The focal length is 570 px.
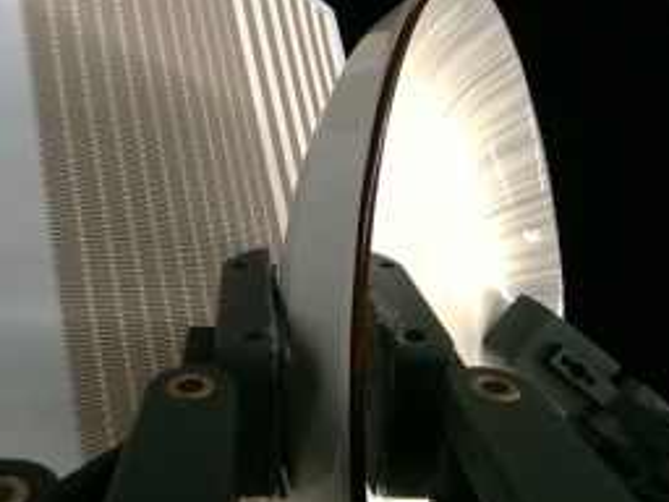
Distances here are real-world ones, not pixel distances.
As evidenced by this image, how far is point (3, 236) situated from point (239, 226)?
13.1 cm

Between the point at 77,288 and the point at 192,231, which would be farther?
the point at 192,231

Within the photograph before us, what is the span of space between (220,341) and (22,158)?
14.5cm

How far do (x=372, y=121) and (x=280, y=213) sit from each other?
24.3cm

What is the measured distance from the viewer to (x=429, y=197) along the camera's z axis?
0.693 ft

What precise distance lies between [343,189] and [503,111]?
143 millimetres

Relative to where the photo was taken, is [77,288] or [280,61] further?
[280,61]

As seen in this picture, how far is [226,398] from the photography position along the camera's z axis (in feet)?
0.225

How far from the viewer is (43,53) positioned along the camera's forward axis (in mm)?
204

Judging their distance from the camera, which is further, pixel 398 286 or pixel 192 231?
pixel 192 231

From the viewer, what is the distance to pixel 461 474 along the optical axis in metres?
0.072

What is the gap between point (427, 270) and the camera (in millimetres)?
217

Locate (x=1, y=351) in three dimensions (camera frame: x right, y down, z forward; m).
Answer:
(-0.101, 0.030, 0.159)

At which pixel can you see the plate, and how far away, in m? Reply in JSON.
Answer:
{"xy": [456, 226], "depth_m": 0.220}

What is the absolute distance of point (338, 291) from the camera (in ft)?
0.265

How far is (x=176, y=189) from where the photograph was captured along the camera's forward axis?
25.2cm

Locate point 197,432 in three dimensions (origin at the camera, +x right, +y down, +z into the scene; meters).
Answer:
(-0.015, 0.020, 0.062)

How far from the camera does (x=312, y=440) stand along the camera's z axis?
79mm
